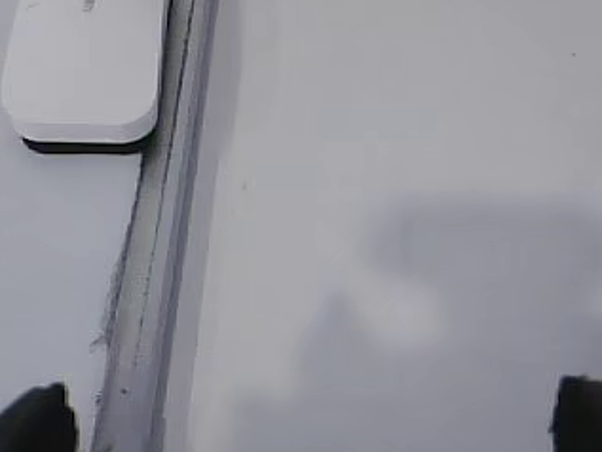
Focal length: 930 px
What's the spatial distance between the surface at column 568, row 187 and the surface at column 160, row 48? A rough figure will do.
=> approximately 18 cm
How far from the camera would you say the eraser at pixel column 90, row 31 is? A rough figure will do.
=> approximately 39 cm
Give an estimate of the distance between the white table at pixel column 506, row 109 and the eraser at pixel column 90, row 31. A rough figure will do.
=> approximately 19 cm
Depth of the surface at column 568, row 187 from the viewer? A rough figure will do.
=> approximately 40 cm
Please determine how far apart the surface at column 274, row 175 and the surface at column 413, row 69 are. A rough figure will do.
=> approximately 9 cm
